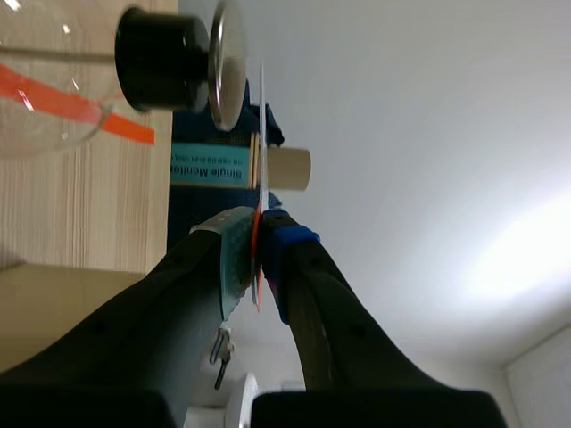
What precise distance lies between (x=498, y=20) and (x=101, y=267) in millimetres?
1020

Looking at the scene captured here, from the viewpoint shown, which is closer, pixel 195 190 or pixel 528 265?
pixel 195 190

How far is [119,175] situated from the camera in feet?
1.178

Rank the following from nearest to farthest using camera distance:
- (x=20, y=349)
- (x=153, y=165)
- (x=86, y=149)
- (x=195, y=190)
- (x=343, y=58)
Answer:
(x=20, y=349) → (x=86, y=149) → (x=153, y=165) → (x=195, y=190) → (x=343, y=58)

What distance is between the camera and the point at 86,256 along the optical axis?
0.316 metres

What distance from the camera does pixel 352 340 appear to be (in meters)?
0.064

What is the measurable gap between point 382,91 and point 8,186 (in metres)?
0.949

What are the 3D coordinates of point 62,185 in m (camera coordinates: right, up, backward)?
(-0.182, 0.021, -0.275)

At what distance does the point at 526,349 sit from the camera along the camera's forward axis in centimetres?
214.0

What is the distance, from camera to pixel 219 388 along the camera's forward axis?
2337mm

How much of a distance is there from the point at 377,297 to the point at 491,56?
1251mm

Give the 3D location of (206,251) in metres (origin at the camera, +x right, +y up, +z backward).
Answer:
(-0.022, -0.010, -0.093)

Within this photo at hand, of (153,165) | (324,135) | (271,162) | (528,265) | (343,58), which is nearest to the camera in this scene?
(153,165)

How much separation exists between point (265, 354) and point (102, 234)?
235.5 centimetres

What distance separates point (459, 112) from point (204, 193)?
836 millimetres

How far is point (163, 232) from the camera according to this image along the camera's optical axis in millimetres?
491

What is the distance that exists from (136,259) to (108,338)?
0.385 m

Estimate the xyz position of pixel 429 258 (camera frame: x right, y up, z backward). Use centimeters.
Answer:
(61.0, -20.3, -153.1)

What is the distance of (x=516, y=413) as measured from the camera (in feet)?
7.317

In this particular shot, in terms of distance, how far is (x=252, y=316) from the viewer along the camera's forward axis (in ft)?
6.801

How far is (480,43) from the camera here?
892 mm

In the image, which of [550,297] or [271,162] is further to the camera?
[550,297]

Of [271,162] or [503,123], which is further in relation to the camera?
[503,123]
